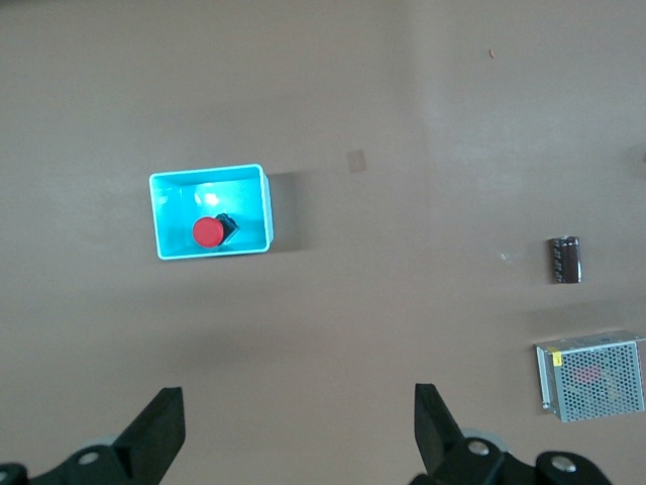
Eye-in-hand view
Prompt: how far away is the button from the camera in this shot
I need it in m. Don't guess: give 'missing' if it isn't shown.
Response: 0.482

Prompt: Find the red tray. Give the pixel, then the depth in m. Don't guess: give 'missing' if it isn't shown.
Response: missing

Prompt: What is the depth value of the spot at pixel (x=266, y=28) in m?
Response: 0.535

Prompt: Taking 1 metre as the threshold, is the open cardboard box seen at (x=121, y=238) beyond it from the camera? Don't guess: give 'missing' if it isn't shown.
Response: missing

